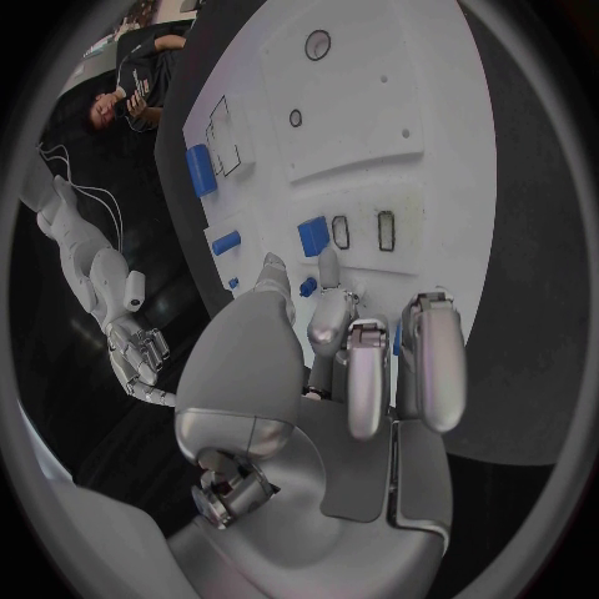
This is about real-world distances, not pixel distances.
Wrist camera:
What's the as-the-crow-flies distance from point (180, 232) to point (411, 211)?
roughly 533 mm

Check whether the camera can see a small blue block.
yes

